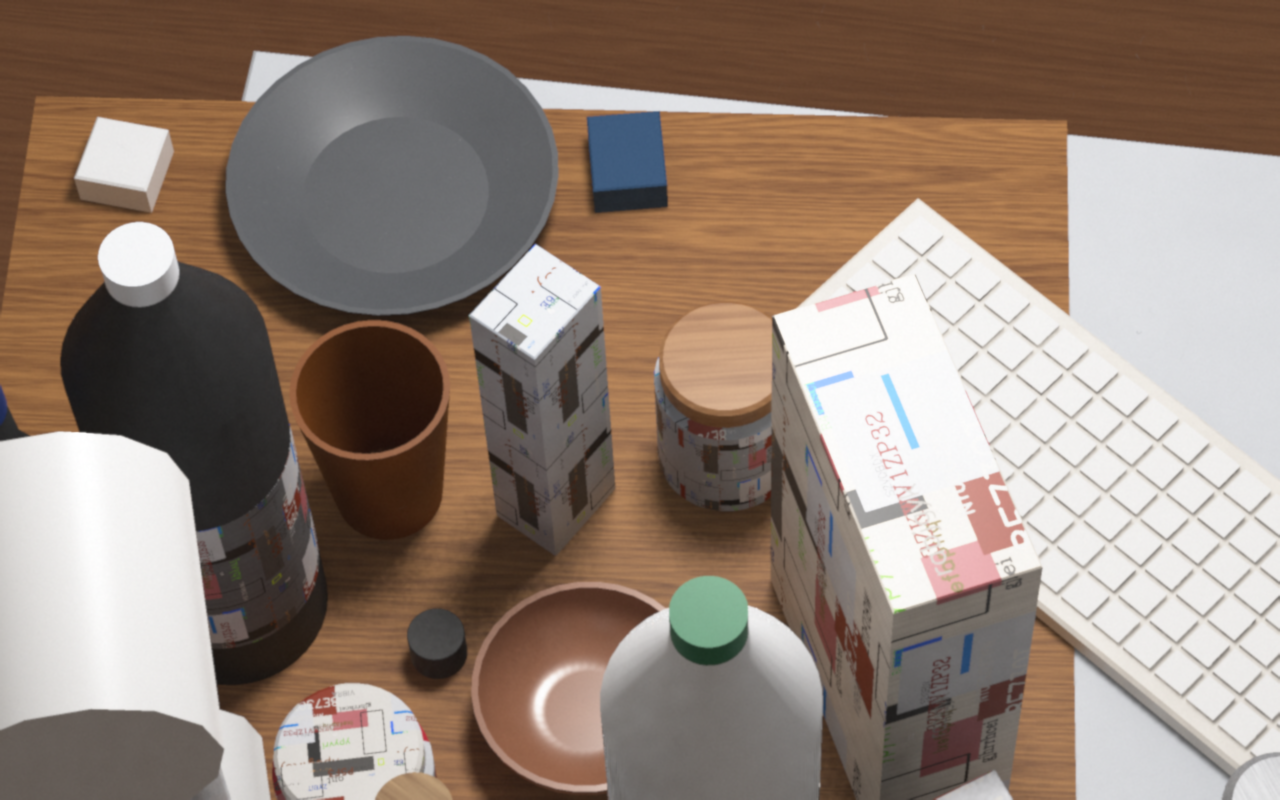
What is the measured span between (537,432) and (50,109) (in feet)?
1.277

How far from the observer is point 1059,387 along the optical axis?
1.707 metres

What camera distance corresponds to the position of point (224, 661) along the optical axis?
1.637m

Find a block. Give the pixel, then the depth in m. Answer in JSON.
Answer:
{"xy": [627, 162], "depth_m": 1.773}

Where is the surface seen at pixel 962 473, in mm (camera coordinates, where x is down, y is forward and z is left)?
(30, 1428, -130)

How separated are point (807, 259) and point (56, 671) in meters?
0.670

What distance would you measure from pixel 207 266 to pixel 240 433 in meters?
0.314

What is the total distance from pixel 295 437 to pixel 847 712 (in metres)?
0.325

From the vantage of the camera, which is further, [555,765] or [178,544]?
[555,765]

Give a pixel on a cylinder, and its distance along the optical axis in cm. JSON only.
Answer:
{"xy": [437, 643], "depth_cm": 164.4}

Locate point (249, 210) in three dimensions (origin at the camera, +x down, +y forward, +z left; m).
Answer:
(-0.095, 1.768, 0.196)

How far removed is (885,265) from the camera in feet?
5.722

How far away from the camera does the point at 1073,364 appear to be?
1.715 metres

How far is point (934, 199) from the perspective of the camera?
5.848 ft

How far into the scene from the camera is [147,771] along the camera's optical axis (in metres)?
1.221

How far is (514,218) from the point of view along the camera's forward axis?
5.800 ft

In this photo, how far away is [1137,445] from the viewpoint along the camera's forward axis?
5.543 feet

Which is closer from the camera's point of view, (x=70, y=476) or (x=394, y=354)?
(x=70, y=476)

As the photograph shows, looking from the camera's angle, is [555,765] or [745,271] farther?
[745,271]
